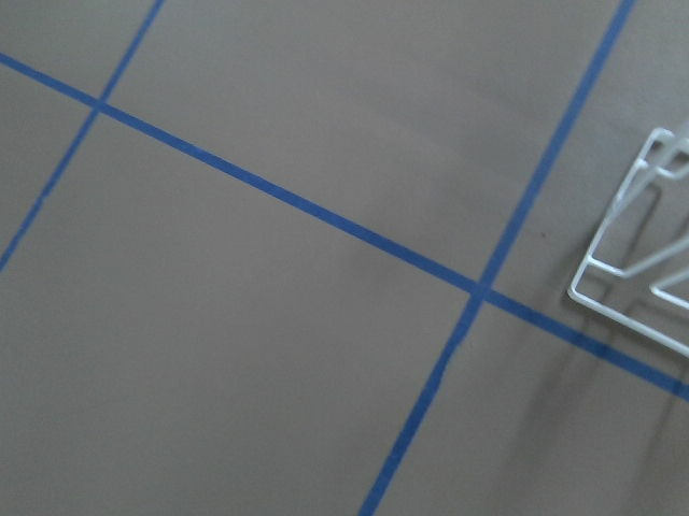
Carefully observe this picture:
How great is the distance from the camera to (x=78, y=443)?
404mm

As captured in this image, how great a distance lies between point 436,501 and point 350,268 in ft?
0.572

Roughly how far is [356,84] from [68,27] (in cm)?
32.2

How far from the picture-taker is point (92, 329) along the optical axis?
425 millimetres

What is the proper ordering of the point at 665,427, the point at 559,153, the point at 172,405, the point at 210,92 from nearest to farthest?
1. the point at 665,427
2. the point at 559,153
3. the point at 172,405
4. the point at 210,92

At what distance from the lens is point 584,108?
0.373 meters

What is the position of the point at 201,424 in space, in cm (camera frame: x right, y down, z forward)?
(-11.1, 13.0, 38.5)

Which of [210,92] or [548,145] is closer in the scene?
[548,145]

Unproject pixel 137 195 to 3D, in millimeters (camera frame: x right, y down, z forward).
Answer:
(-187, -55, 446)

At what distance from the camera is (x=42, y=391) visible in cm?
42.2

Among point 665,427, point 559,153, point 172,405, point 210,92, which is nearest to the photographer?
point 665,427

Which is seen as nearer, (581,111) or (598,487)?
(598,487)

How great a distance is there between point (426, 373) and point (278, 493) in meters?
0.139

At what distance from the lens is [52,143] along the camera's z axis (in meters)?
0.481

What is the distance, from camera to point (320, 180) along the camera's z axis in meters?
0.409

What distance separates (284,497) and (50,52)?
48.8 cm

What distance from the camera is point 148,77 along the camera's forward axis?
0.473 meters

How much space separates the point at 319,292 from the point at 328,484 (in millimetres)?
138

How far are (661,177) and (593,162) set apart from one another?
0.147ft

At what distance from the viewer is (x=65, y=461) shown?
15.87 inches

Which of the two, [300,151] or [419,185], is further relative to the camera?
[300,151]

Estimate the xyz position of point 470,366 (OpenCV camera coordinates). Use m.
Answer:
(0.088, 0.077, 0.350)

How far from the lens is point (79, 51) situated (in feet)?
1.642
